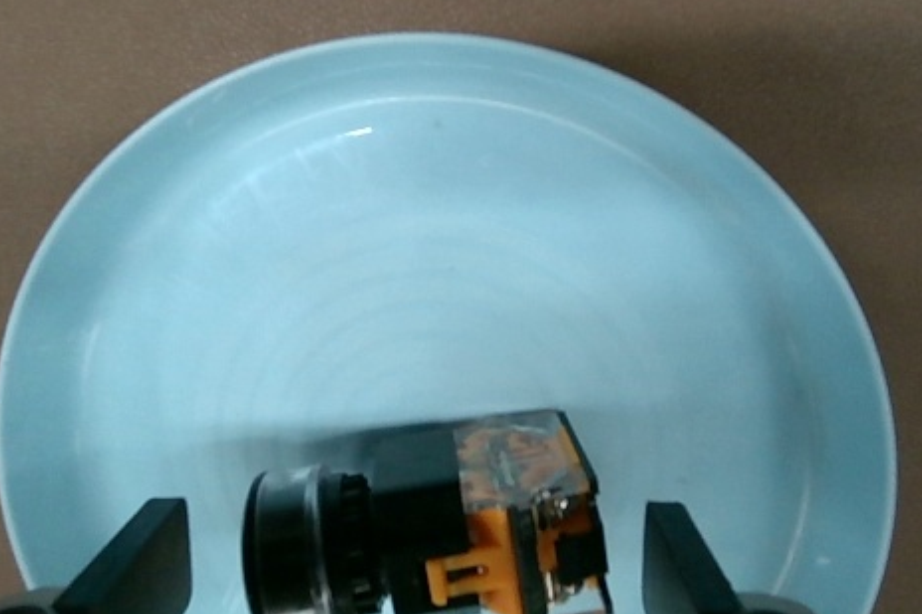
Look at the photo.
Which way should you move, and how far in each direction, so you point directly at the light blue plate at column 418, row 203? Tell me briefly. Answer: About 0 centimetres to the right and 7 centimetres up.
fingers -> the orange switch at column 440, row 531: lateral, vertical, depth? Tell me briefly. Answer: Roughly 1 centimetre to the right, 1 centimetre up and 2 centimetres back.
